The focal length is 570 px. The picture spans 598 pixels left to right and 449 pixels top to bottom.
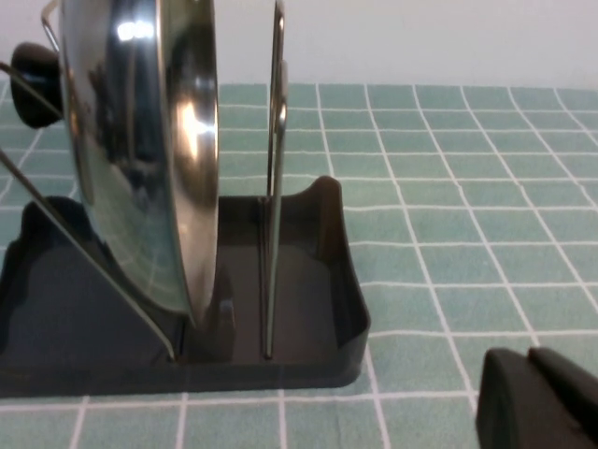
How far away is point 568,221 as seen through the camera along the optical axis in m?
0.432

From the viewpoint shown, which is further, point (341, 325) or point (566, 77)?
point (566, 77)

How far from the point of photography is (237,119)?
0.513m

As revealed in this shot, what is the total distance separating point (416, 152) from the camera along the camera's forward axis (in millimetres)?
488

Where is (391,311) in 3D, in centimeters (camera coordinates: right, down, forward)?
(5.9, 4.7, 35.2)

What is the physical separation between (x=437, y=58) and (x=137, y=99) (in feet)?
1.484

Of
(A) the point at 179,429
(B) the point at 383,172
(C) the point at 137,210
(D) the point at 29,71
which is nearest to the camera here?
(C) the point at 137,210

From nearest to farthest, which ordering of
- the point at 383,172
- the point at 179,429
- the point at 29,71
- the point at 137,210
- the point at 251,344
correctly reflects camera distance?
the point at 137,210 < the point at 29,71 < the point at 179,429 < the point at 251,344 < the point at 383,172

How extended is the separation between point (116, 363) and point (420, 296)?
0.188m

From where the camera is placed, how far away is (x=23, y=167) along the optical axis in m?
0.447

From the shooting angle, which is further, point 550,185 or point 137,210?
point 550,185

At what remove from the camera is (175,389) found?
0.301 metres

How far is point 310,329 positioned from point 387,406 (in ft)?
0.206

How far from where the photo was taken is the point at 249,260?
37.8cm

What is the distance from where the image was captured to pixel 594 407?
0.294 feet

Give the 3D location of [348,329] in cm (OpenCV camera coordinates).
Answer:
(3.0, 5.4, 32.7)

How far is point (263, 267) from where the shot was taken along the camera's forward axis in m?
0.374

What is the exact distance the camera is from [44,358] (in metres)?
0.314

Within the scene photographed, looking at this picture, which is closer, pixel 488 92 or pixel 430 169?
pixel 430 169

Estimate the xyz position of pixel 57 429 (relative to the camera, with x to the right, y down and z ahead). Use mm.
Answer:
(-119, 96, 284)

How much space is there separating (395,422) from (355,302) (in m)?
0.066

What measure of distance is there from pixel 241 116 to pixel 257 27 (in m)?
0.090

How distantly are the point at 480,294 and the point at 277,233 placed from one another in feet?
0.588
